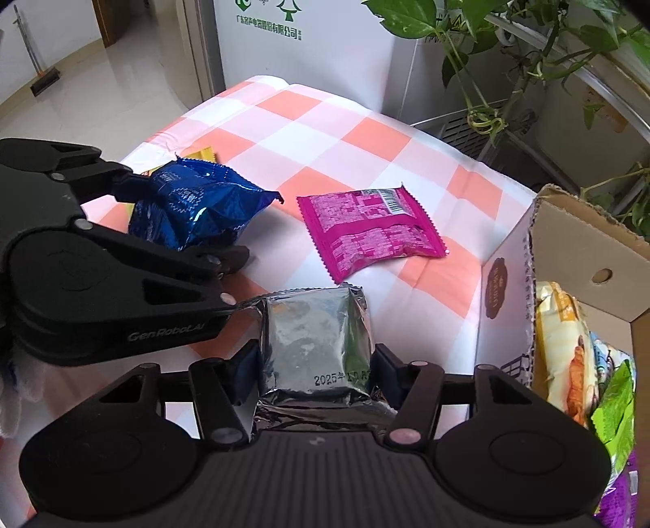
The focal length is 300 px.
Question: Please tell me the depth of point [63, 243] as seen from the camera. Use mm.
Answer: I'd say 74 millimeters.

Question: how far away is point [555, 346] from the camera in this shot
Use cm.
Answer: 11.4 centimeters, roughly.

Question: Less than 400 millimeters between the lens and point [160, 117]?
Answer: nope

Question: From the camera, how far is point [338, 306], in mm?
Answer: It's roughly 134 millimeters from the lens.

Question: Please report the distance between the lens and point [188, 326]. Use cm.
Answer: 9.8 centimeters, roughly.

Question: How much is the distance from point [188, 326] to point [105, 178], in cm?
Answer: roughly 10.1 centimeters

